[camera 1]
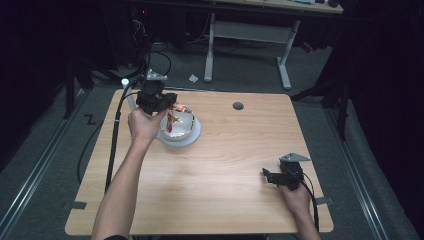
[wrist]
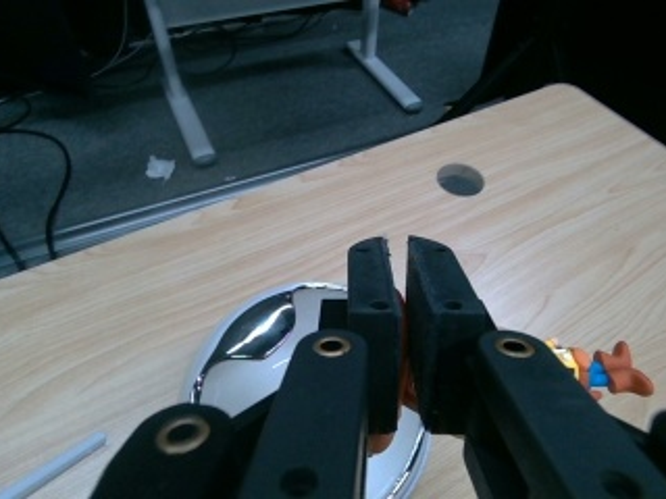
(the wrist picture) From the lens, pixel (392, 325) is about 7.9 cm away.
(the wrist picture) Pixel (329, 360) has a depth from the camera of 6.9 cm.
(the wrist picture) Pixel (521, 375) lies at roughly 6.5 cm from the camera.
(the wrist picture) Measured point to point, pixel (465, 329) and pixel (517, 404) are 2.0 cm apart.
